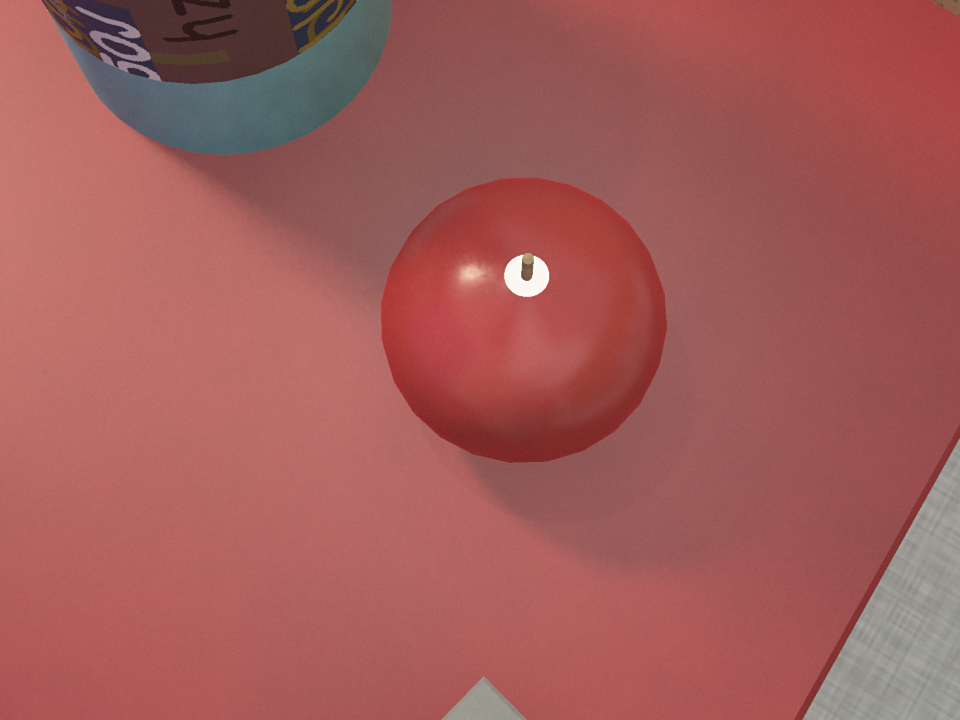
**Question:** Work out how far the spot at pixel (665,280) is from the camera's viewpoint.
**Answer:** 369 mm

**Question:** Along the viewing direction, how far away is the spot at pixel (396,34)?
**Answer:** 390 mm

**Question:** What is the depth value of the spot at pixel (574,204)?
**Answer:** 317 mm

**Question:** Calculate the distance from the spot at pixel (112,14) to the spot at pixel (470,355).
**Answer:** 109 mm

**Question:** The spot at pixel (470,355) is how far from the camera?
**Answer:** 305 mm

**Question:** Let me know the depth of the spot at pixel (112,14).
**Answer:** 315 mm

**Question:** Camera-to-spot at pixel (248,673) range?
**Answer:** 341 mm

